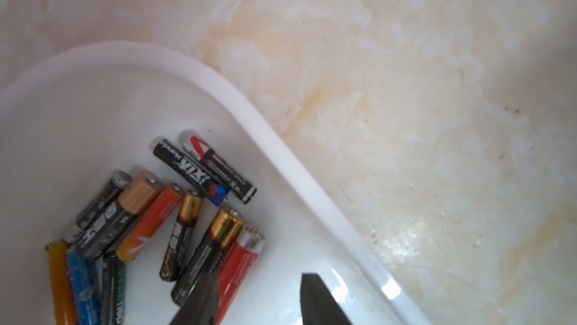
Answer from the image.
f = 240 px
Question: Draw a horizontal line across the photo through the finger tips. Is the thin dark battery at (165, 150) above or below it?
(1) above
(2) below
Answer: (1)

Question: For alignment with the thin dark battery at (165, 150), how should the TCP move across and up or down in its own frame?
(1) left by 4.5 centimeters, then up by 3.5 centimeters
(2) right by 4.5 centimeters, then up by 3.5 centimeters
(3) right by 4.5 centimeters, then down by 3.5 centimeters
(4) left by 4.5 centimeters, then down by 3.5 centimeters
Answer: (1)

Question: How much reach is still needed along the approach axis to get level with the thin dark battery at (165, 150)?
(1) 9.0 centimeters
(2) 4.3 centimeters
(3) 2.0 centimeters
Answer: (2)

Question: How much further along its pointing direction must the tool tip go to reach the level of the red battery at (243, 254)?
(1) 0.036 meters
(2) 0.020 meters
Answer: (2)

